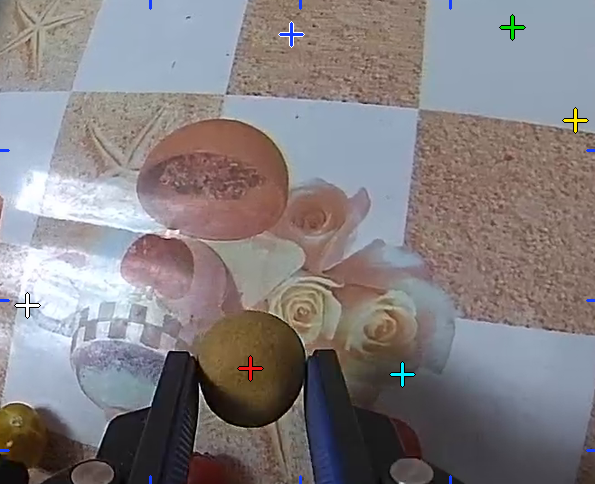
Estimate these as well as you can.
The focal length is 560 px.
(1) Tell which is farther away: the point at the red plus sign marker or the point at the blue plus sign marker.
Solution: The point at the blue plus sign marker is the more distant one.
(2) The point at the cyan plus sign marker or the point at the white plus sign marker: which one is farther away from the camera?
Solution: The point at the white plus sign marker is deeper.
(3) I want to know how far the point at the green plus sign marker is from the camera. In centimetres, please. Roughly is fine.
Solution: 17 cm from the camera.
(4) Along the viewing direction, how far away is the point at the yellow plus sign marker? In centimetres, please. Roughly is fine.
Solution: 16 cm, roughly.
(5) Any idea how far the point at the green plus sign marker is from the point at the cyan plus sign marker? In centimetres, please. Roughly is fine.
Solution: Looks like 12 cm.
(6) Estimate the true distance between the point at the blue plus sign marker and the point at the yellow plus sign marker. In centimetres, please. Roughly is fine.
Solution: Looks like 10 cm.
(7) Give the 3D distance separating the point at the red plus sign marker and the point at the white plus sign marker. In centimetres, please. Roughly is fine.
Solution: They're about 12 cm apart.
